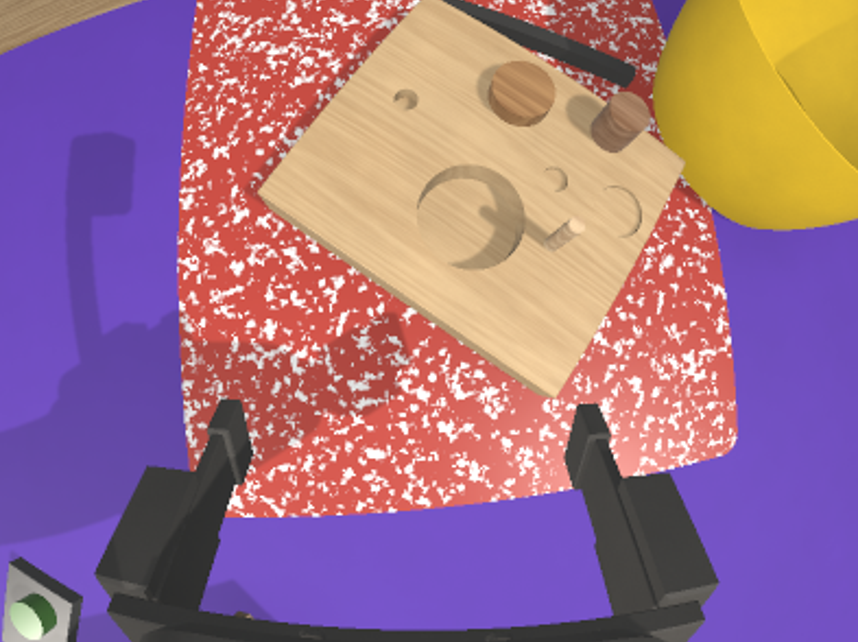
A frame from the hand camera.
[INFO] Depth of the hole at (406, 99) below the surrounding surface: 0.009 m
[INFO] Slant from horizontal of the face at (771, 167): 88°
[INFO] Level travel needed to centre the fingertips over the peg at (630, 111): 0.176 m
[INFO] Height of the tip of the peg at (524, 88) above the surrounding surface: 0.011 m
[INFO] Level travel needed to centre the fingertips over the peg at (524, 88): 0.166 m
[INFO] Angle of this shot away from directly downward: 6°
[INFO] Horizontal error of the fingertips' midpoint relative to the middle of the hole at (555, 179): 0.134 m
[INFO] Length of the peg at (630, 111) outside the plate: 0.027 m
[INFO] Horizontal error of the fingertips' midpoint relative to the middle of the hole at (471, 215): 0.096 m
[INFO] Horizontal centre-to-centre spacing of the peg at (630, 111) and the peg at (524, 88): 0.051 m
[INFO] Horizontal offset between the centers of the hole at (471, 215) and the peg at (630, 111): 0.090 m
